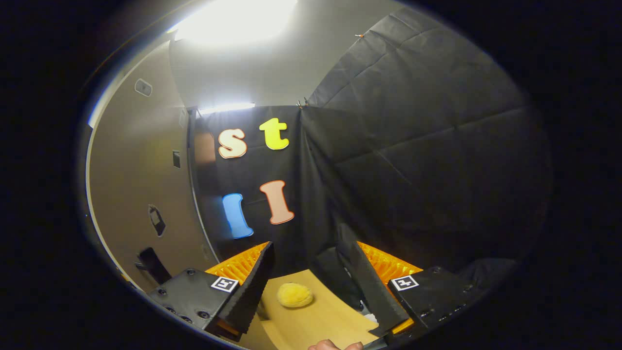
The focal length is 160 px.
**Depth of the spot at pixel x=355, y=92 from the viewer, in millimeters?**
Maybe 602 mm.

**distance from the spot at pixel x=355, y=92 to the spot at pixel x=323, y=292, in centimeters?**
Just about 107.3 cm.

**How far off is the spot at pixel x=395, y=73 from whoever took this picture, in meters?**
The depth is 0.388 m.

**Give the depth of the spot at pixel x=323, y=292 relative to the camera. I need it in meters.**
Its depth is about 0.541 m.

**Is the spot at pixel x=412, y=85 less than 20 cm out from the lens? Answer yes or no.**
No.

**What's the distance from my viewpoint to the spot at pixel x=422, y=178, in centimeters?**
The depth is 40.7 cm.

